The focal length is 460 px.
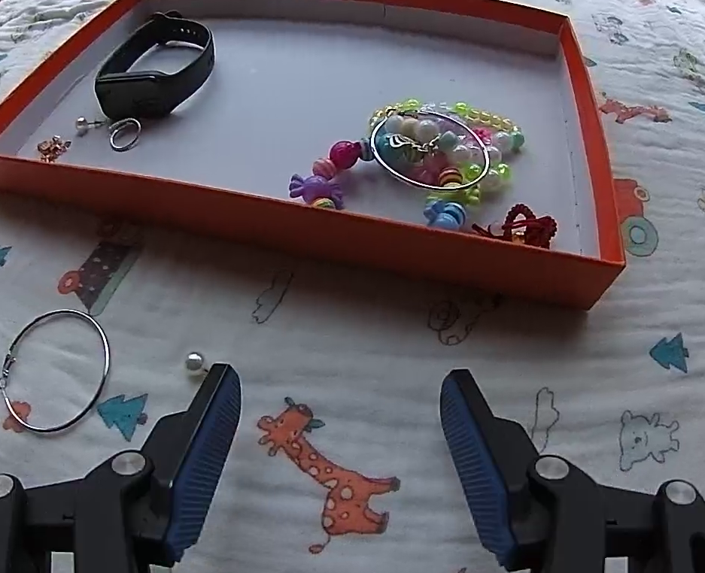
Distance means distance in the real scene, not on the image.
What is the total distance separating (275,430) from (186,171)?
4.82 inches

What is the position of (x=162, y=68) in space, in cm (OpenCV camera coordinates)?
(-11.5, -13.1, 24.0)

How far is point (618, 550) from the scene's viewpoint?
66 millimetres

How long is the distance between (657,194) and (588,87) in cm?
6.2

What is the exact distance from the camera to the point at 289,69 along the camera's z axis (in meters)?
0.23

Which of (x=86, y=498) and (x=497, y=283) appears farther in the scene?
(x=497, y=283)

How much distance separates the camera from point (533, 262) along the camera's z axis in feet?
0.45

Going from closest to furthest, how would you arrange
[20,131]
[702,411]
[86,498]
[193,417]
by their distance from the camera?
[86,498], [193,417], [702,411], [20,131]

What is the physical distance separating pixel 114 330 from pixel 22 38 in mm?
351

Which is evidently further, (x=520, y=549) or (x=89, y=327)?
(x=89, y=327)

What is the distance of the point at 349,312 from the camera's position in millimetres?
156

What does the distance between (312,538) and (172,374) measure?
6.9cm

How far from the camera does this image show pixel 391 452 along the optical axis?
0.13m

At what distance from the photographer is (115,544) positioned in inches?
2.26

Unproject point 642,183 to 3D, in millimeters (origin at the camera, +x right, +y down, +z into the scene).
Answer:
(141, -47, 189)

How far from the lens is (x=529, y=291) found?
0.15 m

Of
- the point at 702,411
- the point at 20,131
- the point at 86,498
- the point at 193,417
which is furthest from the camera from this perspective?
the point at 20,131

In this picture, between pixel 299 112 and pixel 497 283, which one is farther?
pixel 299 112

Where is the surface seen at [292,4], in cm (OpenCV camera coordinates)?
(-3.9, -18.4, 26.1)

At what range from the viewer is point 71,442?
128 millimetres

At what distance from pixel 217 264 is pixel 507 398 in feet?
0.37

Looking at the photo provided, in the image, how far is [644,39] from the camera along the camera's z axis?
268 mm

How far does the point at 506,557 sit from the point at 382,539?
58mm
